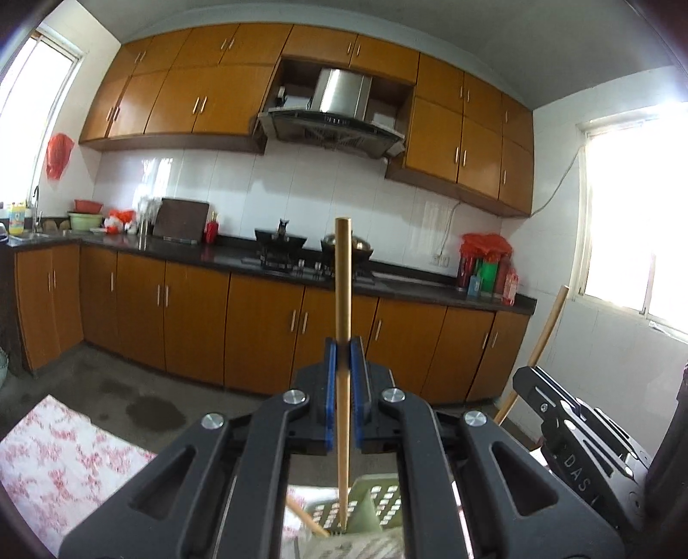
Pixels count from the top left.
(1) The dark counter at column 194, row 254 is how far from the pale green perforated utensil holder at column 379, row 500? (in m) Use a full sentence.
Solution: A straight line from the pale green perforated utensil holder at column 379, row 500 to the dark counter at column 194, row 254 would be 1.423 meters long.
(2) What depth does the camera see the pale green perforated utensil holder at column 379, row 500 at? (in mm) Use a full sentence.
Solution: From where the picture was taken, the pale green perforated utensil holder at column 379, row 500 is about 199 millimeters away.
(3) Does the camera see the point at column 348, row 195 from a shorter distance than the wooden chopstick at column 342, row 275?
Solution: no
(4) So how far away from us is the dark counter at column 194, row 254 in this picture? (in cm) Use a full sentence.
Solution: Measured from the camera, the dark counter at column 194, row 254 is 128.0 centimeters away.
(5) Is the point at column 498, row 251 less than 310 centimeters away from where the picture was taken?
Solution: yes
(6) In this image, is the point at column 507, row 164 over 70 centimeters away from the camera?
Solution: yes
